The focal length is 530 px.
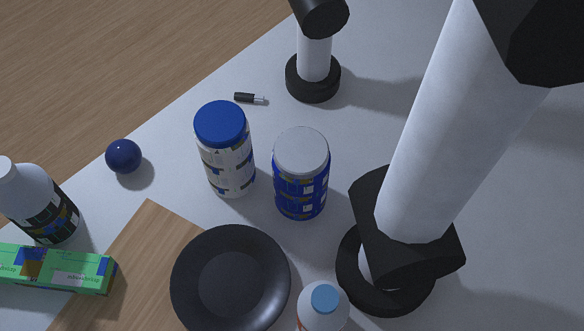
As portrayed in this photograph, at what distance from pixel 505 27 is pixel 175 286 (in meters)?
0.553

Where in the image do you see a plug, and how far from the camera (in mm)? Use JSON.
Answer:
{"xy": [248, 97], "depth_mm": 821}

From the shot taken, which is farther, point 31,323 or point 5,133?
point 5,133

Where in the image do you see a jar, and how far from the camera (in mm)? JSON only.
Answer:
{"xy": [300, 172], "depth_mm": 614}

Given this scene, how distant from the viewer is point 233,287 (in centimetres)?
68.6

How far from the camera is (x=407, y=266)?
0.508 m

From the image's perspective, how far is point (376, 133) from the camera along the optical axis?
2.634 ft

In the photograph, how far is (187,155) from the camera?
787mm

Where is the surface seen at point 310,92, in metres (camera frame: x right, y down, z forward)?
(0.029, -0.111, 0.800)

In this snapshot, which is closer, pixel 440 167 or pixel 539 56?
pixel 539 56

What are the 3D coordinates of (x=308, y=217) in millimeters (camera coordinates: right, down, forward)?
(22, 71, 723)

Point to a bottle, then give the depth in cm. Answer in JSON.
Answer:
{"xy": [38, 205], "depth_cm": 62.3}

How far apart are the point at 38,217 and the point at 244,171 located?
0.255m

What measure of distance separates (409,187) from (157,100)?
147.1 centimetres

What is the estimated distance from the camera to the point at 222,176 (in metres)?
0.686

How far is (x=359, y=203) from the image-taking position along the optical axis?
55.7cm

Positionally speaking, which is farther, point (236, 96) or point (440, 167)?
point (236, 96)

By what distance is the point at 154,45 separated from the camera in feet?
6.201

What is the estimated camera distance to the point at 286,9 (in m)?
1.966

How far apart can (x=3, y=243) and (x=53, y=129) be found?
114.1 centimetres

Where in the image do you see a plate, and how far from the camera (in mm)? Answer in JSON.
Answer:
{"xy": [230, 281], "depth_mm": 690}
